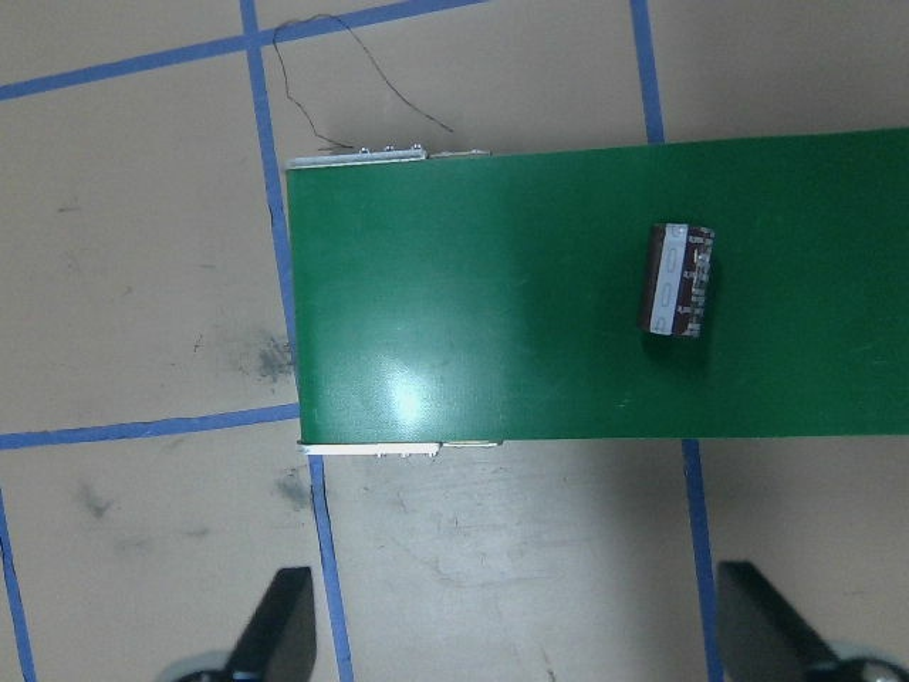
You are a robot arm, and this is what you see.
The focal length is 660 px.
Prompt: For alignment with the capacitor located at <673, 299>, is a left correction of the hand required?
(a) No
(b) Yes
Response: a

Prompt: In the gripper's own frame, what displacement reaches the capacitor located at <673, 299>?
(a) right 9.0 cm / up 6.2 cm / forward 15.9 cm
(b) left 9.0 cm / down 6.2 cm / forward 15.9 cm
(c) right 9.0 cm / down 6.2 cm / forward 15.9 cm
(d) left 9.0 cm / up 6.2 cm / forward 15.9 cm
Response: a

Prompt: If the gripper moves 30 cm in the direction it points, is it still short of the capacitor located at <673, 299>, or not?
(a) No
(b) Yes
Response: a

